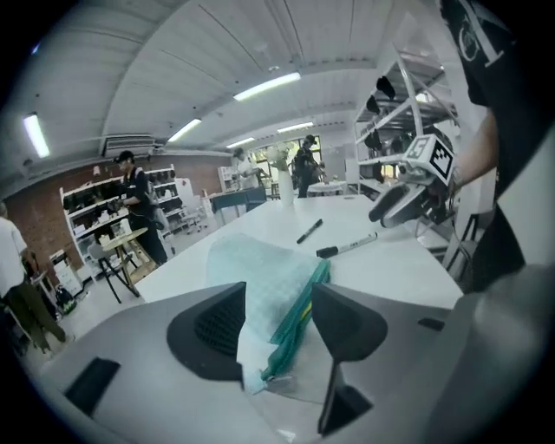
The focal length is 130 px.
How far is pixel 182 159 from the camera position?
3742 millimetres

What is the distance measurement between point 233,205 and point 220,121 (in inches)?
112.63

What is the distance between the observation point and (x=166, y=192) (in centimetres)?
295.8

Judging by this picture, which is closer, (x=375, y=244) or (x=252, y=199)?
(x=375, y=244)

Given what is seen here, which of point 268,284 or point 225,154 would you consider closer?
point 268,284

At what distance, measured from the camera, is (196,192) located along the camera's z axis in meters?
4.320

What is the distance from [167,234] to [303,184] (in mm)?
3907

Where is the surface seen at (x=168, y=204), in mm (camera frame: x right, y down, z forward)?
(-3196, -494, 3070)

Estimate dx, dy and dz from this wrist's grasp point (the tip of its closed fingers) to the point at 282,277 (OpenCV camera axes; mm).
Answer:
(-6, 17, 48)

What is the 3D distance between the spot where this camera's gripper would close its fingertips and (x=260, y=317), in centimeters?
5.8

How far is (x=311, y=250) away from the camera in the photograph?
0.263 meters

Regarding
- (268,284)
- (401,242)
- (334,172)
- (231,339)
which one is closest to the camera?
(231,339)

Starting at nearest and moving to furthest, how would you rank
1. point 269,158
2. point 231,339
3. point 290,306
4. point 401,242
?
point 231,339
point 290,306
point 401,242
point 269,158

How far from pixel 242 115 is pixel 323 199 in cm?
399.0

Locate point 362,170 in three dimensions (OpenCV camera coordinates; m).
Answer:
(2.693, -1.689, 3.759)

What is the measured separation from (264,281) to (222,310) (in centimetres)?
9.7

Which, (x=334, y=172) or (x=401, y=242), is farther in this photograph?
(x=334, y=172)

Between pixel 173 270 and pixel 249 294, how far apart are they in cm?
25.1

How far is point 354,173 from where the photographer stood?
4.639 metres

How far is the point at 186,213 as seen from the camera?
3385 millimetres

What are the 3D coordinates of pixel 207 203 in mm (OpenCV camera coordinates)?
(-2541, -634, 4219)

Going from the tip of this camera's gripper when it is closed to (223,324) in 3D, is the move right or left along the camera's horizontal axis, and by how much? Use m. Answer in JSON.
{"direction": "left", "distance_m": 0.041}

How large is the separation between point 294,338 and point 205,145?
6.012 m

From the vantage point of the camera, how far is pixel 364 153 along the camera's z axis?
11.812 feet

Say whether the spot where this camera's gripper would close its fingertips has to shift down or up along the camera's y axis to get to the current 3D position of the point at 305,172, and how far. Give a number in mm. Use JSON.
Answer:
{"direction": "up", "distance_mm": 496}

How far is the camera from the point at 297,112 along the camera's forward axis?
3.371 metres

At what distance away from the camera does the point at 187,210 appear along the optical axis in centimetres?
313.0
